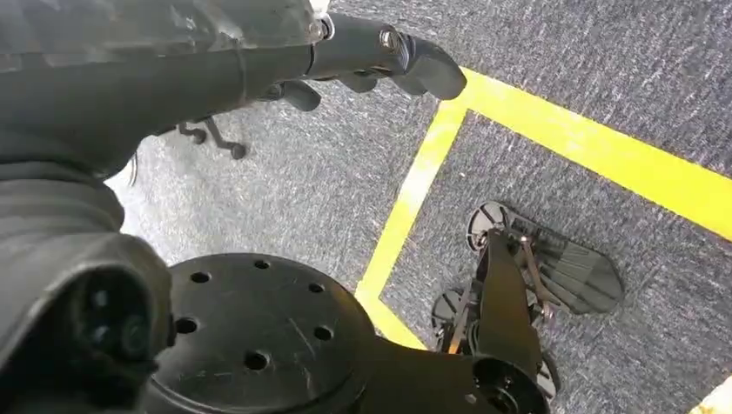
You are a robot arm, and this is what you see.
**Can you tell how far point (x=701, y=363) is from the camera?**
Approximately 43.5cm

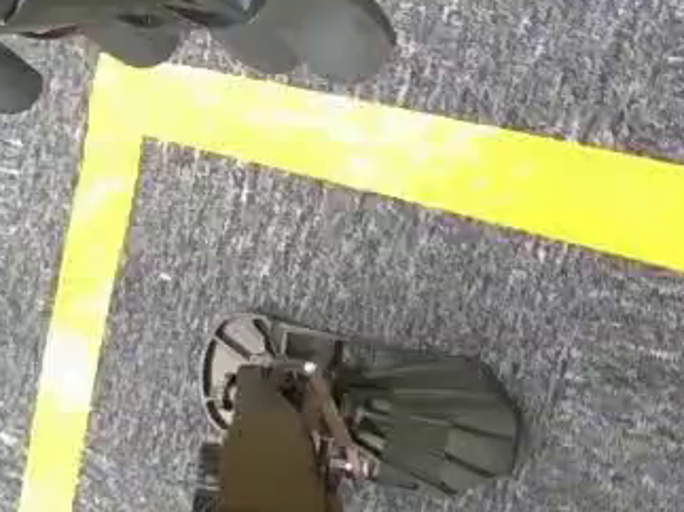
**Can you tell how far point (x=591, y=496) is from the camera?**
Approximately 59.6cm

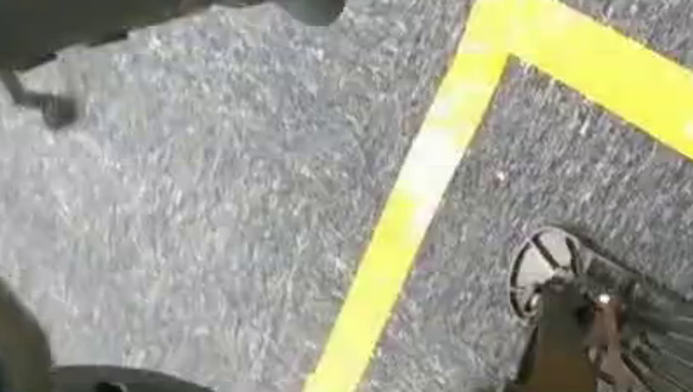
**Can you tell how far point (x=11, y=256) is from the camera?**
Approximately 137.4cm

